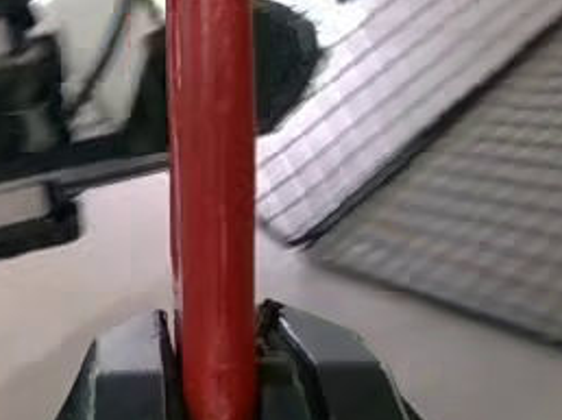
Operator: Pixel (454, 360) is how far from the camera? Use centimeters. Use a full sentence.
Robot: From the viewpoint of this photo, pixel (454, 360) is 29.7 centimeters away.
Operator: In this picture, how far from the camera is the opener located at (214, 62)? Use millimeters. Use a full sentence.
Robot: From where the picture was taken, the opener located at (214, 62) is about 73 millimeters away.
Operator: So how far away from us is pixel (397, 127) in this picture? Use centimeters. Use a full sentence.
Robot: The distance between the lens and pixel (397, 127) is 44.9 centimeters.
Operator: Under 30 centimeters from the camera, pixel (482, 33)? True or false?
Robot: False
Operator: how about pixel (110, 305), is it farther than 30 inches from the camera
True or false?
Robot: False
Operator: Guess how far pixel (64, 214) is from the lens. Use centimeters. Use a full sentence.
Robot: The distance between the lens and pixel (64, 214) is 20.1 centimeters.
